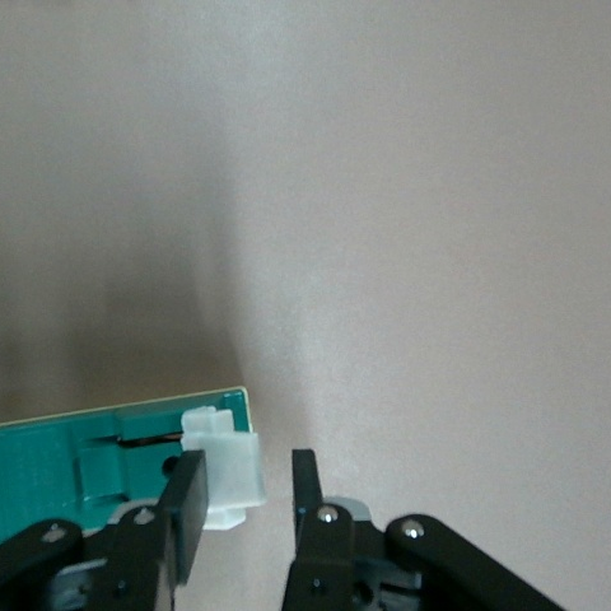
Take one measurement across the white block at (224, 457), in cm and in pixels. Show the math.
Actual size ≈ 3.9 cm
Opposite edges: (209, 406), (241, 515)
Size in pixels = sqrt((241 - 209)^2 + (515 - 406)^2) = 114 px
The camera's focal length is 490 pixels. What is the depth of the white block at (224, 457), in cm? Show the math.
Distance = focal length * actual size / size in pixels = 490 * 3.9 / 114 = 16.8 cm
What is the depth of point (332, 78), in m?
0.24
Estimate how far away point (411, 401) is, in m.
0.23
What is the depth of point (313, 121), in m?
0.24
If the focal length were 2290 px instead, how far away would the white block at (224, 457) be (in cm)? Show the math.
Distance = focal length * actual size / size in pixels = 2290 * 3.9 / 114 = 78.3 cm
